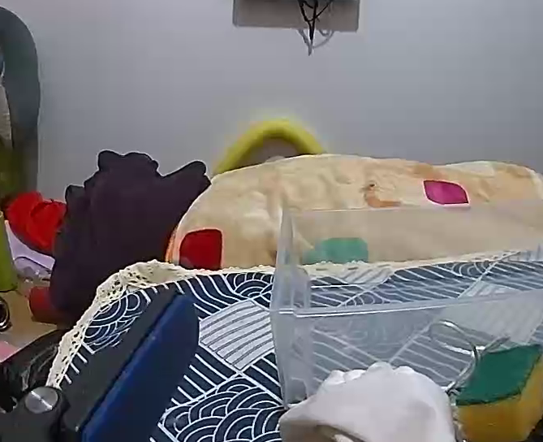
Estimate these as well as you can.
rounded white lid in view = No
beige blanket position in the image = (372, 179)
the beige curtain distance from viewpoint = Not in frame
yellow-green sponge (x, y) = (500, 396)
